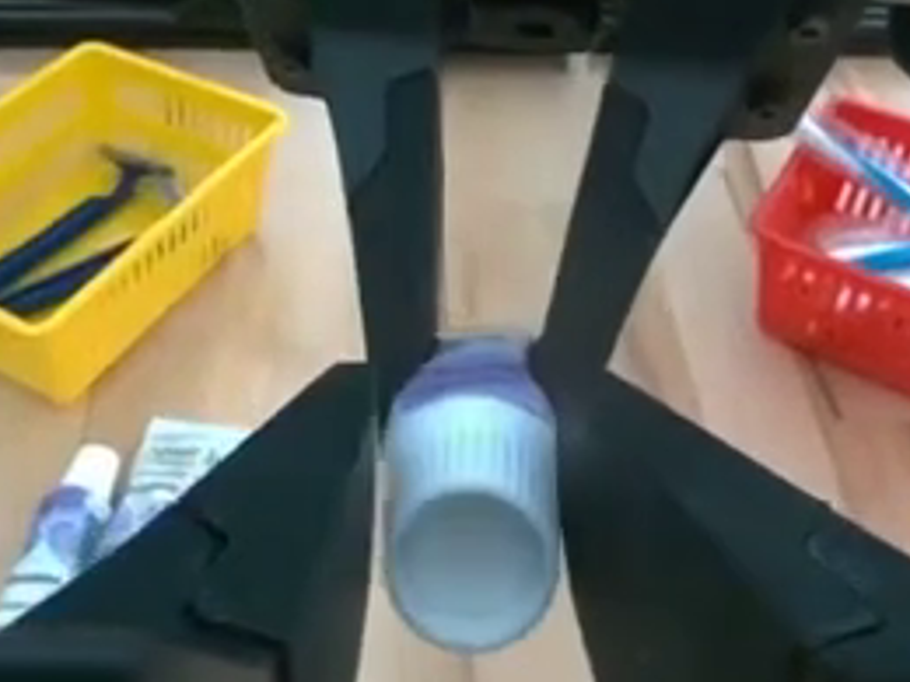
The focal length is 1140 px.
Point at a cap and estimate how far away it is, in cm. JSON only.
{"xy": [470, 557], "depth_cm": 9.6}
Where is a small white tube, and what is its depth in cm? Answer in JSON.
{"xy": [75, 508], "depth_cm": 36.5}
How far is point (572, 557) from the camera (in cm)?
9.8
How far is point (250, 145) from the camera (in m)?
0.456
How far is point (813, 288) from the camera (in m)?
0.426
